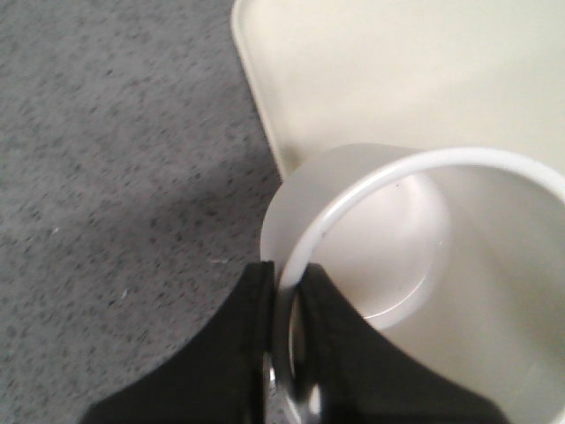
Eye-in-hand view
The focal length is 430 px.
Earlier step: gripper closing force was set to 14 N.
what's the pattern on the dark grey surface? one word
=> Speckled
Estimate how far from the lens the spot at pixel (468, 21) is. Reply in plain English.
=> 0.299 meters, roughly.
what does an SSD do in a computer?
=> Stores data long-term
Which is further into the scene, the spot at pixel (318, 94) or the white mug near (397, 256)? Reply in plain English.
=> The spot at pixel (318, 94).
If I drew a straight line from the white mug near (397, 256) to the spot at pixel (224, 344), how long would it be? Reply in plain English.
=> roughly 0.129 meters
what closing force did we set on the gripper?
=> 14 N
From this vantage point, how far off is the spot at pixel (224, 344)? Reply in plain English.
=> Somewhere near 0.077 meters.
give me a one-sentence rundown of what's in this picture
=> A close-up looking into a white cup, with dark gripper fingers at its rim and a flat cream-coloured item behind it on a dark grey surface.
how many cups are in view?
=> There is one cup in view.
